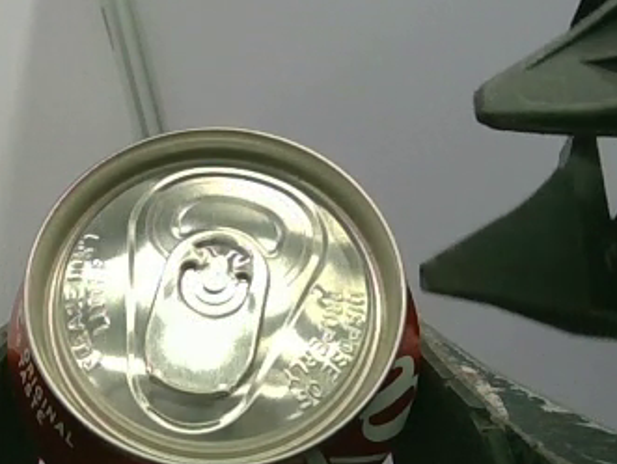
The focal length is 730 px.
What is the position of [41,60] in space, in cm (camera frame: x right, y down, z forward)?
(-28.0, -18.0, 73.7)

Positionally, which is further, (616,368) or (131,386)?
(616,368)

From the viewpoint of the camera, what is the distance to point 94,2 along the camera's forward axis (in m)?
0.828

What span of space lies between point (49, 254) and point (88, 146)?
2.358 ft

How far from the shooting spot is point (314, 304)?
103mm

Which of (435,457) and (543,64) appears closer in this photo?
(435,457)

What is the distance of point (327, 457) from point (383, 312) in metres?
0.021

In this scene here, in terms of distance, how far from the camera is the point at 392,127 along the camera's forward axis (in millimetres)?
739

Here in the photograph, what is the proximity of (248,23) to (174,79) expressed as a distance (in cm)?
11.8

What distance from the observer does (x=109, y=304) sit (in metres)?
0.099

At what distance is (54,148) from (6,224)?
11.1 centimetres

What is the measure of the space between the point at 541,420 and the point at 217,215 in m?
0.051

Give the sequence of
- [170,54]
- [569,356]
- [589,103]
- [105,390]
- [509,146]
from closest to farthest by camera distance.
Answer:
[105,390], [589,103], [509,146], [569,356], [170,54]

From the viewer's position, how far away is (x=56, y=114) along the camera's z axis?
747mm

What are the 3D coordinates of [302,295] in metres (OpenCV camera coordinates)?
(-0.001, 0.009, 0.102)

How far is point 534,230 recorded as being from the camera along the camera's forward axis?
0.986ft

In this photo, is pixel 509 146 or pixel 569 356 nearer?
pixel 509 146

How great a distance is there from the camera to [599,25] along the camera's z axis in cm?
22.5

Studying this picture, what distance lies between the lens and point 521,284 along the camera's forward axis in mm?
284

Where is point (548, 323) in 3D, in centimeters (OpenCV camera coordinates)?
(9.0, 3.5, 28.6)

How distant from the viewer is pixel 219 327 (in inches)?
3.84

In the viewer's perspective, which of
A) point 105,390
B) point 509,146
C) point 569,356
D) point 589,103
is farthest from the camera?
point 569,356
